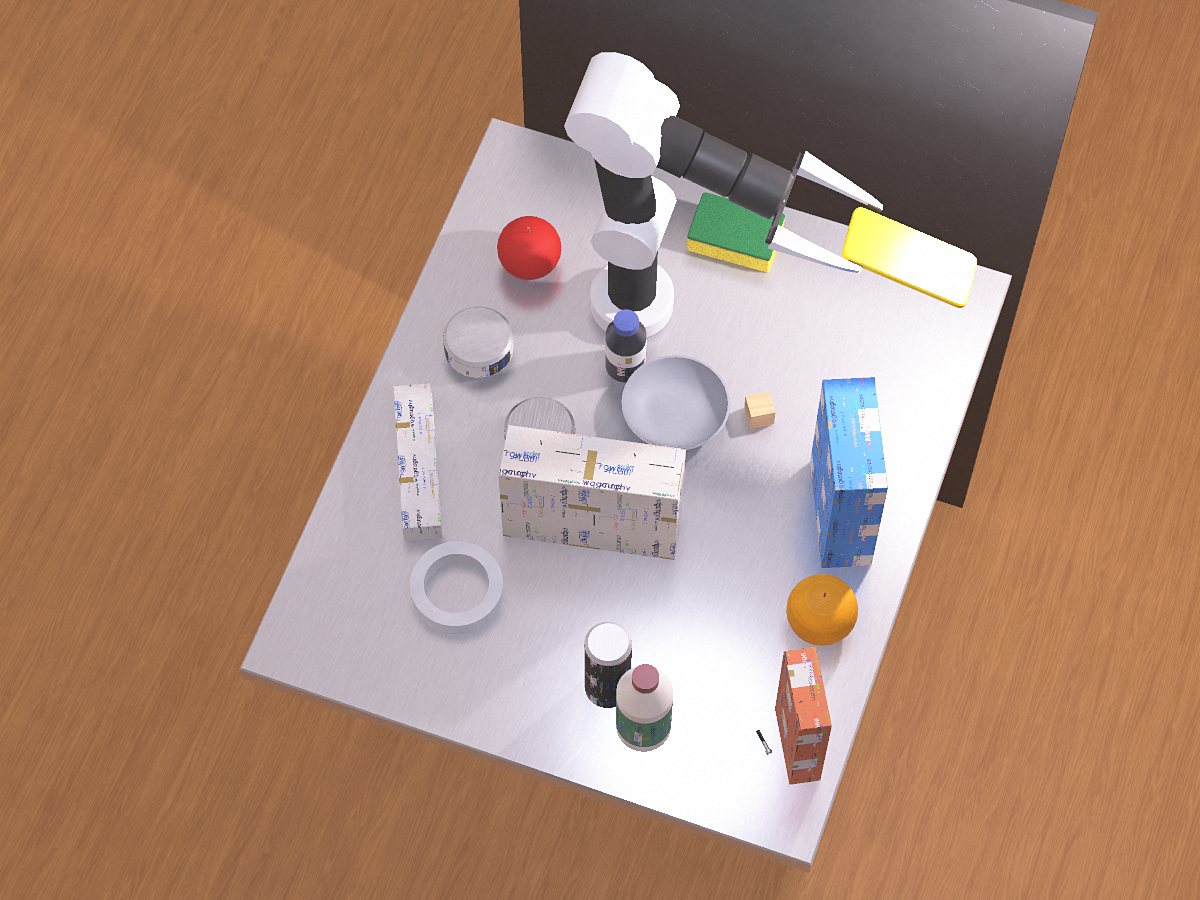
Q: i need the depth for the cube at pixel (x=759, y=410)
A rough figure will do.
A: 324 centimetres
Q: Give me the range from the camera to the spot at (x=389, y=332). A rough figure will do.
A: 436 centimetres
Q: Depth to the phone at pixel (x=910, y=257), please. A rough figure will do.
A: 303 centimetres
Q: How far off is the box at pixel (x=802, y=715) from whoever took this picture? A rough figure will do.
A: 291 centimetres
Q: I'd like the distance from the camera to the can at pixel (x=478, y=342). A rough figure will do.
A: 327 centimetres
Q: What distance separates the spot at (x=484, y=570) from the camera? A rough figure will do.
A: 315 centimetres
